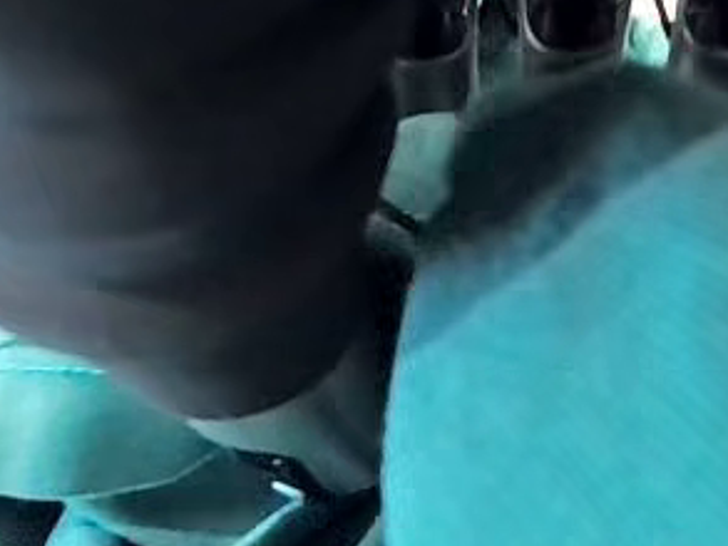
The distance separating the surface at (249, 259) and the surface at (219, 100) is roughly 17mm.
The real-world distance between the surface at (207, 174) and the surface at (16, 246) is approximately 19mm.
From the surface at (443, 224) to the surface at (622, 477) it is 37mm.
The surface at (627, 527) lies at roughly 58mm from the camera.
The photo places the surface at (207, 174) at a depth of 67mm.
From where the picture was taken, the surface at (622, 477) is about 60mm away.
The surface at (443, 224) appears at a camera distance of 87mm.
